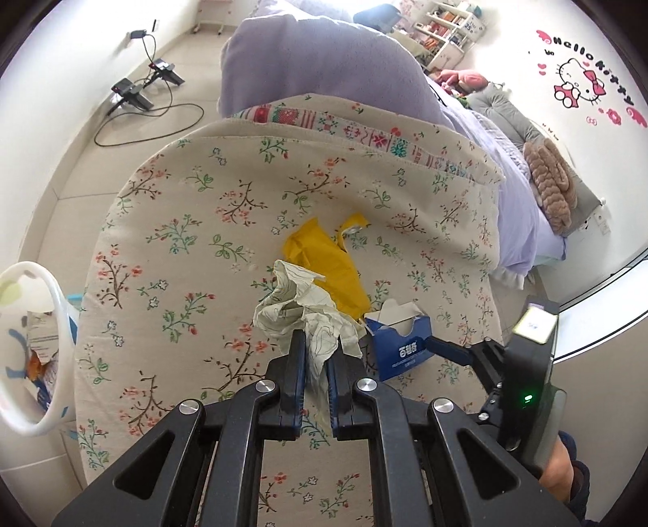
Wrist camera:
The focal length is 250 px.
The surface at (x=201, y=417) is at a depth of 6.2 centimeters.
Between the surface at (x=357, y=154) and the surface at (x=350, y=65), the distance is 10.2 centimeters.
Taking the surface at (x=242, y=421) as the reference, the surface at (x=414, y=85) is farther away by 14.5 centimeters.
